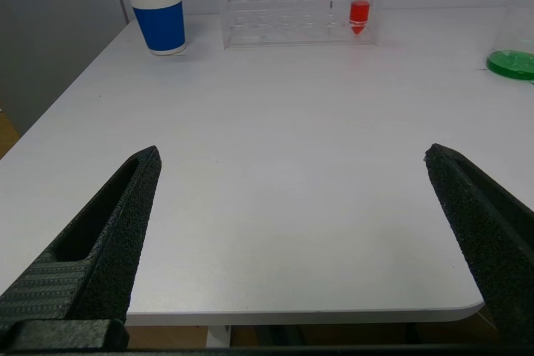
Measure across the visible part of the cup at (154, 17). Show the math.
Physical size ≈ 6.7 cm
Edges: (137, 19), (182, 15)
Apparent size = sqrt((182 - 137)^2 + (19 - 15)^2) = 45 px
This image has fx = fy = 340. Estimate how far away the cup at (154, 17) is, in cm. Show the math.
Depth = focal length * physical size / apparent size = 340 * 6.7 / 45 = 50.6 cm
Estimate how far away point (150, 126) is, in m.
0.38
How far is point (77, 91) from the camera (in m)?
0.45
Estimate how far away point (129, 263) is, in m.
0.09
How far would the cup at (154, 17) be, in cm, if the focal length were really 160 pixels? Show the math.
Depth = focal length * physical size / apparent size = 160 * 6.7 / 45 = 23.8 cm
